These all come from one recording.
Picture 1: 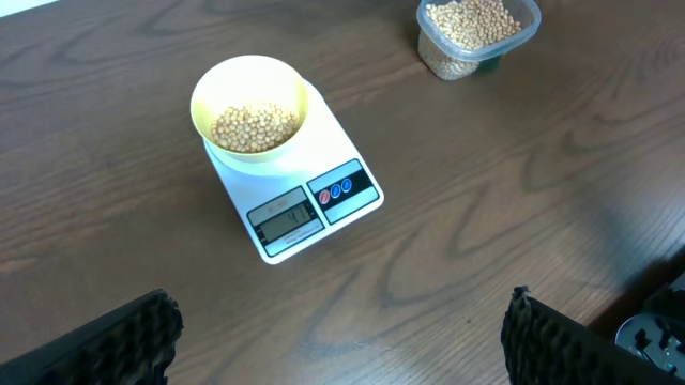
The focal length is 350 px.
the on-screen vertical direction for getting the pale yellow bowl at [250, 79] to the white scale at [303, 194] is down
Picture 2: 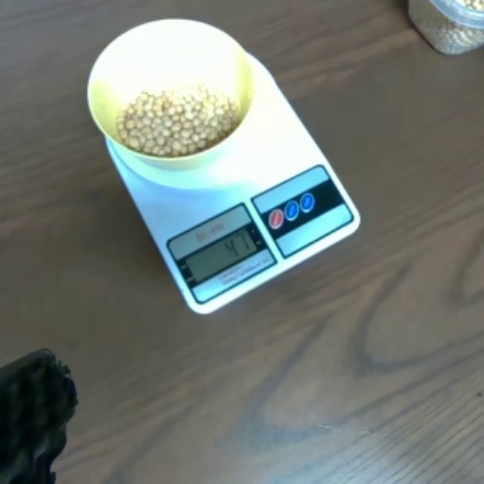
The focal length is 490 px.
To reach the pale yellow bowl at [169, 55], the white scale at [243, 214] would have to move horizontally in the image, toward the left.
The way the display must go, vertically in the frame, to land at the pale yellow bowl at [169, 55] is up.
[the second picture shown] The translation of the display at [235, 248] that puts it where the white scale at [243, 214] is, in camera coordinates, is 5 mm to the right, 25 mm up and 8 mm forward.
